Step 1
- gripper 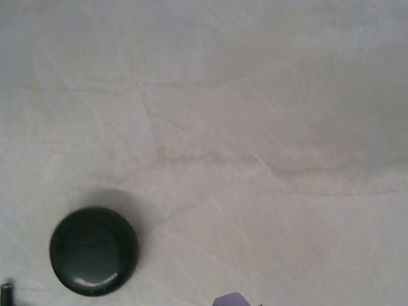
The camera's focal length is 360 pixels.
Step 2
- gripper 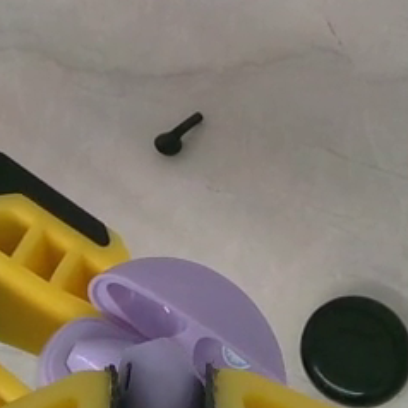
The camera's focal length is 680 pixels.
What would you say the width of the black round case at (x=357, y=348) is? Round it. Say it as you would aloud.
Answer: Five centimetres.
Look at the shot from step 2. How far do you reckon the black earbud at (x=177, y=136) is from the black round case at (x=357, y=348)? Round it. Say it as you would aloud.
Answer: Fifteen centimetres.
